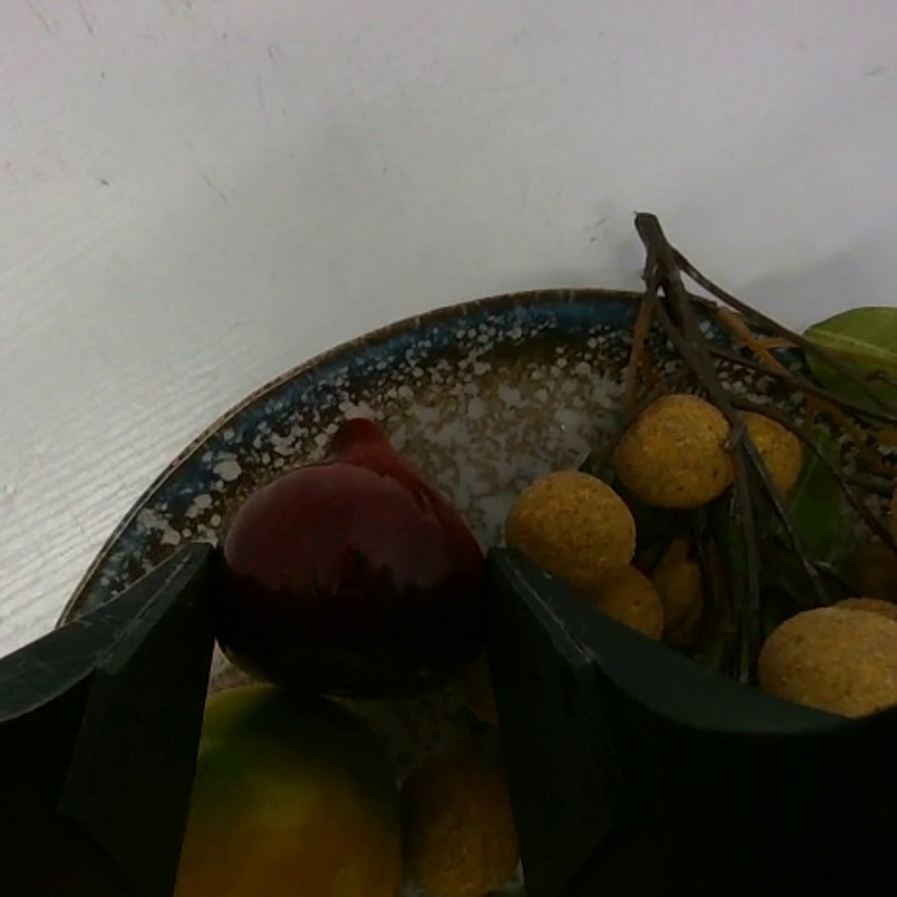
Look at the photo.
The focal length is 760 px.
The dark red fruit has a width of 0.047 meters.
